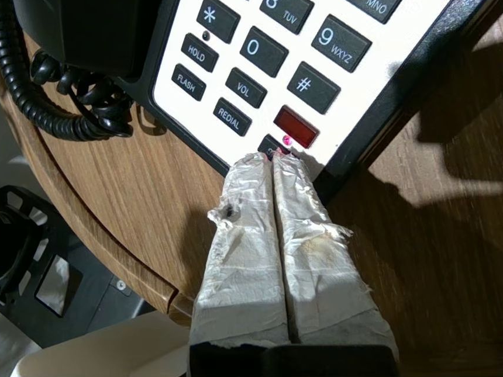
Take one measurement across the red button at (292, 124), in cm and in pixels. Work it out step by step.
Physical span ≈ 1.5 cm
Edge pixels: (278, 113), (313, 140)
Span in pixels = √((313 - 278)² + (140 - 113)²) = 44 px
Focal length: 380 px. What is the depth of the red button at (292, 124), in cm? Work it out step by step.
Depth = focal length · physical span / span in pixels = 380 · 1.5 / 44 = 13.0 cm
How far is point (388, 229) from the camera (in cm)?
15.7
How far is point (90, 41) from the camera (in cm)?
14.2
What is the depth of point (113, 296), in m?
0.449
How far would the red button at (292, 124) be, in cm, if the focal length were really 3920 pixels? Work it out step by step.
Depth = focal length · physical span / span in pixels = 3920 · 1.5 / 44 = 133.6 cm
